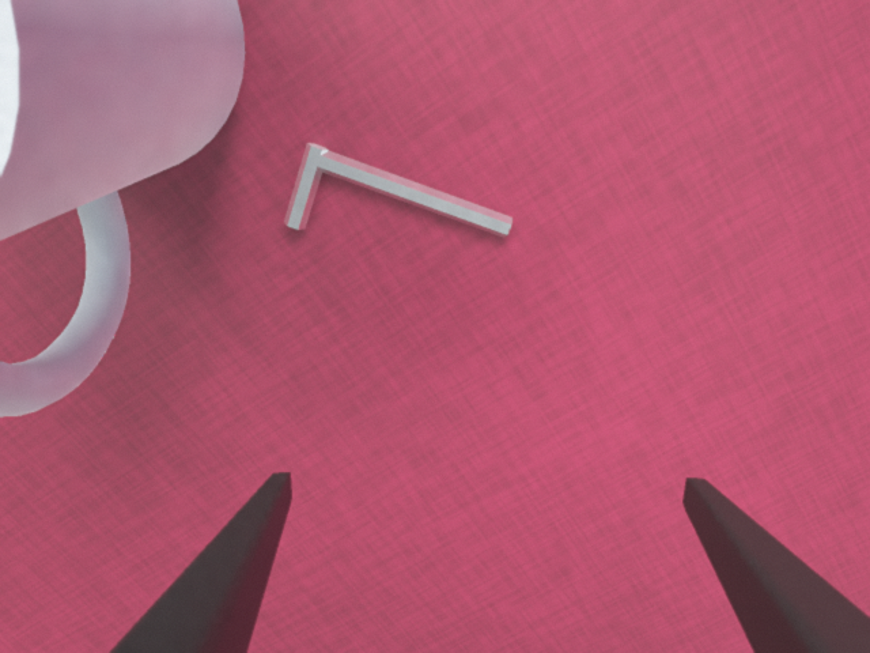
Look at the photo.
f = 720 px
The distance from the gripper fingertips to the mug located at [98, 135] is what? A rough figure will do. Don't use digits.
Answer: Three inches
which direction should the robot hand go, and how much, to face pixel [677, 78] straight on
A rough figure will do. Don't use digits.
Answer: Two inches right, three inches up
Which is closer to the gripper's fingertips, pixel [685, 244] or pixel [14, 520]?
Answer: Pixel [685, 244]
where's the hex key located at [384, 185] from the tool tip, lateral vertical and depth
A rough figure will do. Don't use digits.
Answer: One inch left, two inches up, three inches forward
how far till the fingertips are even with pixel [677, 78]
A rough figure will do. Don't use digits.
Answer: Four inches
